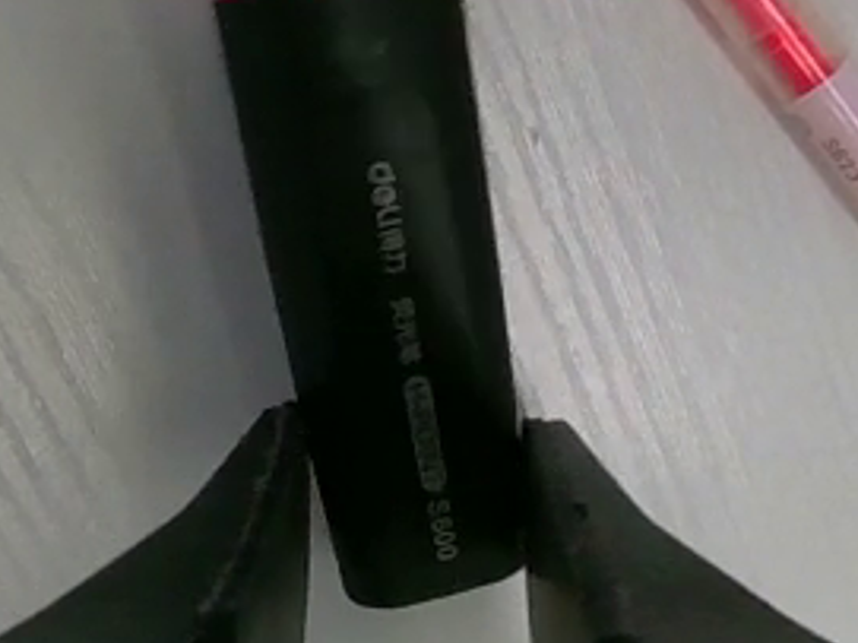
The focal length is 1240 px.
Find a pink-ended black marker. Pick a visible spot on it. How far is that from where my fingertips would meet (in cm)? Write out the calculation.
Where the fingertips would meet: pixel (429, 454), depth ≈ 14.9 cm
Pink-ended black marker: pixel (337, 11), depth ≈ 12.6 cm
Forward = object depth - fingertip depth = 12.6 - 14.9 = -2.3 cm
Right of the fingertips ≈ -0.9 cm
Down from the fingertips ≈ -4.8 cm
Total distance = sqrt(forward^2 + right^2 + down^2) = sqrt((-2.3)^2 + (-0.9)^2 + (-4.8)^2) = 5.4 cm
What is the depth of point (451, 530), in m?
0.14
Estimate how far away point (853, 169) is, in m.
0.15
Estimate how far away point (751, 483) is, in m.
0.16
